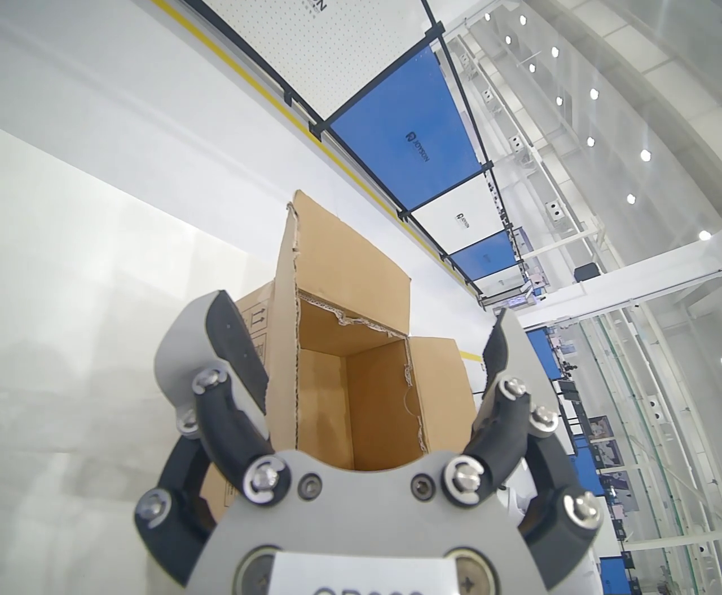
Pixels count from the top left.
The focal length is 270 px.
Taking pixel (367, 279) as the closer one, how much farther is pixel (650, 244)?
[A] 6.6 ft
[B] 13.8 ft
[B] 13.8 ft
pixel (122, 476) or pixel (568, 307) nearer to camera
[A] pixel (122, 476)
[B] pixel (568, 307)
[A] pixel (122, 476)
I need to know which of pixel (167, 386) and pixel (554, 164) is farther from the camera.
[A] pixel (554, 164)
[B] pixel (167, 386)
[A] pixel (554, 164)
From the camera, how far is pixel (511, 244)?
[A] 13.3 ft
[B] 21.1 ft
[A] 13.3 ft
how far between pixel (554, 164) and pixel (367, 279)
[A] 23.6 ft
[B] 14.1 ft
[A] 23.6 ft
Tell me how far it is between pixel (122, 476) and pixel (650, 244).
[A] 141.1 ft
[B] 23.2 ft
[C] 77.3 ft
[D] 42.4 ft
[B] 23.2 ft
